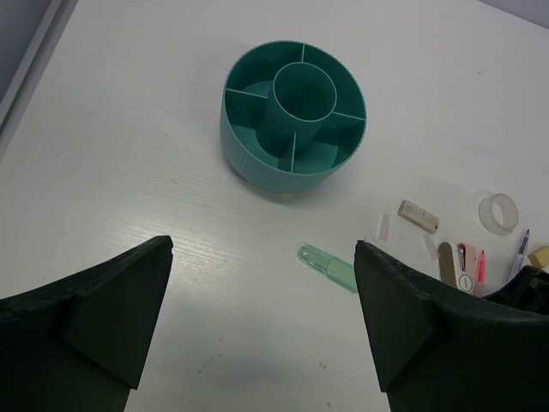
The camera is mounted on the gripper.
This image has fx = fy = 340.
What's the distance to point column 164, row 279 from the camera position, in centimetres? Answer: 14.2
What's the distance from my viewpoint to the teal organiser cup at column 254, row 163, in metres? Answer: 0.323
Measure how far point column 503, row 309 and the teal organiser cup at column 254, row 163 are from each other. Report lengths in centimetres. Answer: 26.6
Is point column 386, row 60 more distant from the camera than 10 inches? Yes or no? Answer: yes
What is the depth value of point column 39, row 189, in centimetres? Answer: 35.3
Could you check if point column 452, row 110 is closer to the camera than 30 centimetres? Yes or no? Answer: no
